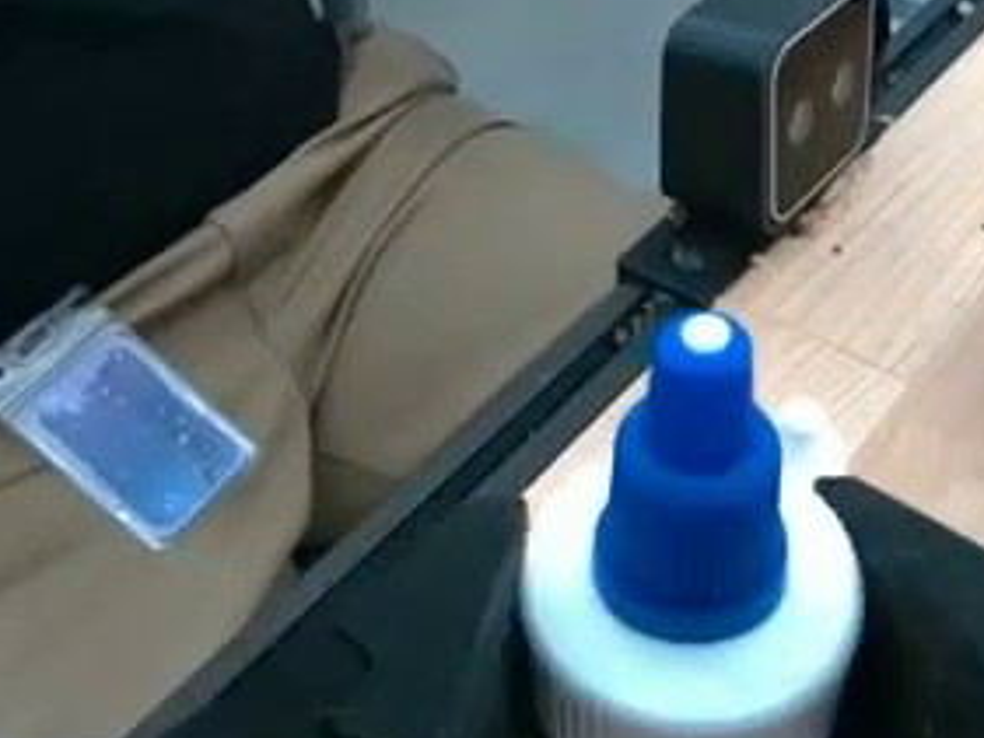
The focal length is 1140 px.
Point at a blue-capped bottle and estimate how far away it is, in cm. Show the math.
Pixel: (691, 568)
Edges: (527, 627), (856, 640)
Apparent size = √((856 - 527)² + (640 - 627)²) = 329 px
Real size ≈ 2.5 cm
Distance = focal length · real size / apparent size = 1140 · 2.5 / 329 = 8.7 cm
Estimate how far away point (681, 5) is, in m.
1.841
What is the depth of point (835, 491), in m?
0.099
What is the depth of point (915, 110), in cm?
29.3
